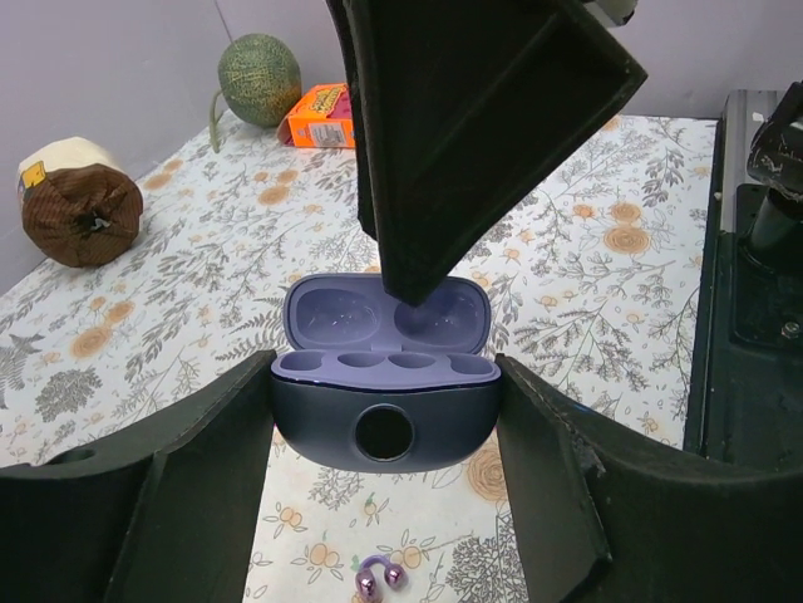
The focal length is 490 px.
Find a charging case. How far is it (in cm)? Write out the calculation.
Location: (385, 390)
Edges: (272, 373), (499, 373)
Size in the image = 499 − 272 = 227 px
Real size ≈ 5.9 cm
Depth = focal length × real size / size in the image = 490 × 5.9 / 227 = 12.7 cm
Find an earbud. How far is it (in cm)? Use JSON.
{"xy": [394, 572], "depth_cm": 29.3}
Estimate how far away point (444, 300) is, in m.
0.153
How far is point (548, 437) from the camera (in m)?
0.097
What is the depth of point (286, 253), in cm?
53.0
